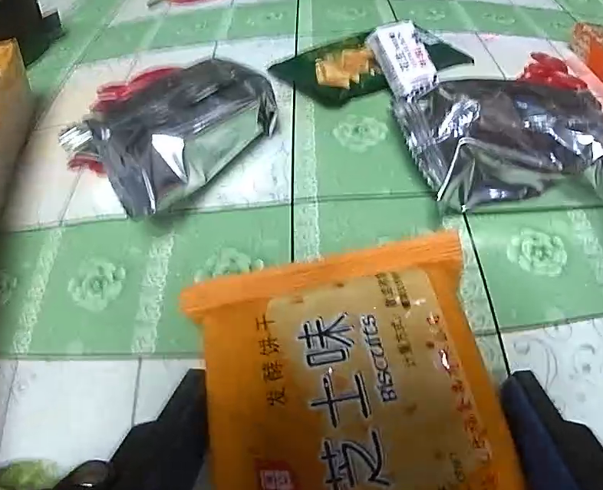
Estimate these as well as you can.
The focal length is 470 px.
Input: Is the gap between the camera and the point at (153,187) smaller than 8 centimeters?
Output: no
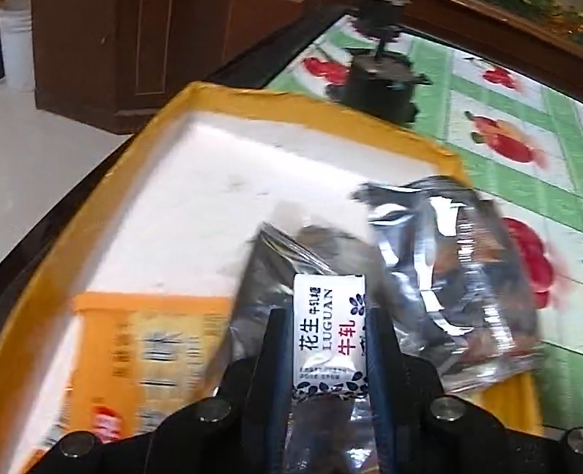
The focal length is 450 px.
Input: Is the gap between the camera and the point at (206,29) smaller than 210 centimeters?
Output: yes
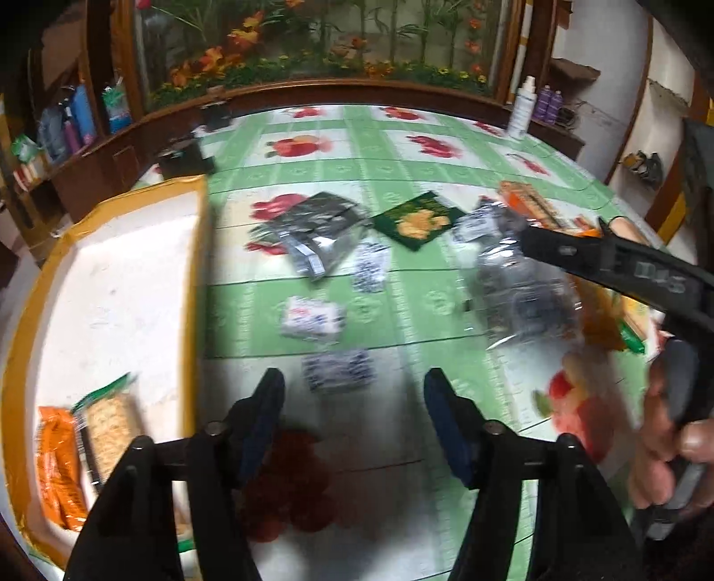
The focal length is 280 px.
Input: Is the gap between the camera and the point at (461,165) smaller than 13 centimeters?
Output: no
